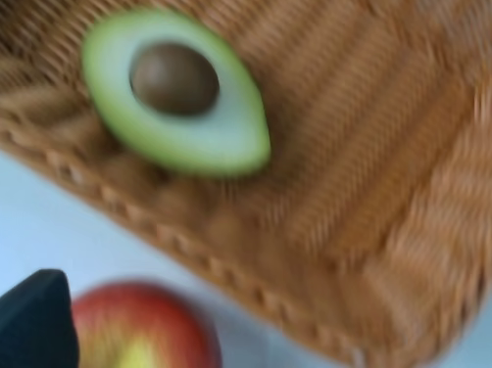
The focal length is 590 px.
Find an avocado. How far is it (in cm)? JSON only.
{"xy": [174, 93], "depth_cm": 24.6}
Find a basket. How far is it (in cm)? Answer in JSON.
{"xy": [424, 74], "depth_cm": 30.8}
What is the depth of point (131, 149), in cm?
26.7
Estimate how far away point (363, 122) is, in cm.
30.0
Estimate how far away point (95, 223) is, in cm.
29.0
